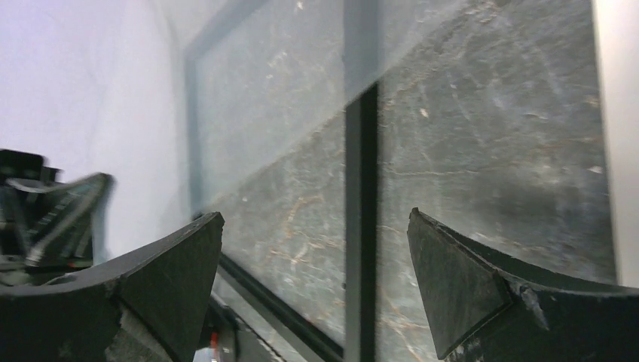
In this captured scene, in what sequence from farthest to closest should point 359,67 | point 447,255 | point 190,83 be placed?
point 190,83, point 359,67, point 447,255

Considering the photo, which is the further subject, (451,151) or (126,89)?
(126,89)

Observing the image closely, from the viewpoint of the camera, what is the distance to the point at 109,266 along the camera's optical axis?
0.09 meters

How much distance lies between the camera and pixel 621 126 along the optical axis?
109 mm

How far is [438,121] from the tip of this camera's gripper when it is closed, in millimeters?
82

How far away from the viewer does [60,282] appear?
2.87 inches

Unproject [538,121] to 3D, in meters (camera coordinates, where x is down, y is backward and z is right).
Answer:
(-0.025, -0.130, 0.089)

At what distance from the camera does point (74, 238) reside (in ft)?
0.86

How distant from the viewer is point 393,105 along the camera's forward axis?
0.630 feet

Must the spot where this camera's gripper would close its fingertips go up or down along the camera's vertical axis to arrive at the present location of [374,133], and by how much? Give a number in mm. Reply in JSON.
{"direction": "up", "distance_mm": 47}

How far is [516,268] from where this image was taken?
0.08 m

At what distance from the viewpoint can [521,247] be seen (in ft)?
0.46

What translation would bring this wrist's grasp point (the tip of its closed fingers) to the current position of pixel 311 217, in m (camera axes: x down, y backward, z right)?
(0.013, -0.123, -0.004)

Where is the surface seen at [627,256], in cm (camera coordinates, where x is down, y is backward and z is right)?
(2.5, -11.1, 10.6)

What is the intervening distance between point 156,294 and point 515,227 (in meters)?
0.14

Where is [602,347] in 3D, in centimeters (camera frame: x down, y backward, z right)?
(2.6, -5.2, 4.6)

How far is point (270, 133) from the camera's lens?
1.069 feet

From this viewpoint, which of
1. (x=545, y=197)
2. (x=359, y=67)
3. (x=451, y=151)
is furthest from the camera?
(x=359, y=67)

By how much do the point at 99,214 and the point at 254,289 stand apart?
175 millimetres

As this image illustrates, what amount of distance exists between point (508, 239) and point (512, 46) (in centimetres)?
8.3

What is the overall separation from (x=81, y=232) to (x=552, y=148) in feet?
1.05

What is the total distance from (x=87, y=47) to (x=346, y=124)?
27.72 inches

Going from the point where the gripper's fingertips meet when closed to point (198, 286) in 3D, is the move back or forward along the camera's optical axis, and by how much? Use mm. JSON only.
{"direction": "back", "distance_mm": 31}

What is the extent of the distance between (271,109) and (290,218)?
108 mm

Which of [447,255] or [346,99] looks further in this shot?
[346,99]

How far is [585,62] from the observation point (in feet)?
0.38

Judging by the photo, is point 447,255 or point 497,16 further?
point 497,16
